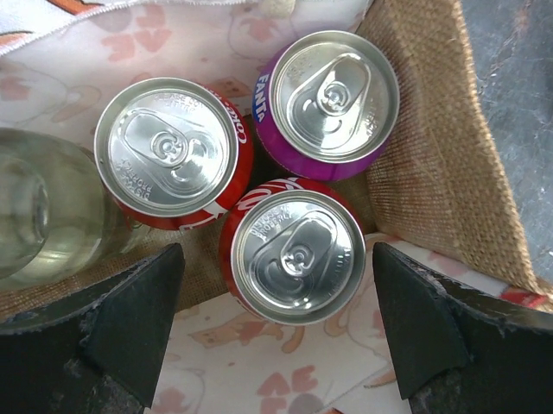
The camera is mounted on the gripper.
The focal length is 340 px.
Query: distance from camera to point column 429, row 379? Roughly is fine. Don't use digits.
Result: Ninety-one millimetres.
Query: Not the pixel distance, the real one: how far is point column 429, row 379 from point column 246, row 237? Roughly is fine. Don't use digits.
Result: Seventy-six millimetres.
Query: Guess how far point column 385, row 30 is from the lens. Roughly is fine. Don't use digits.
Result: One hundred twenty-six millimetres.
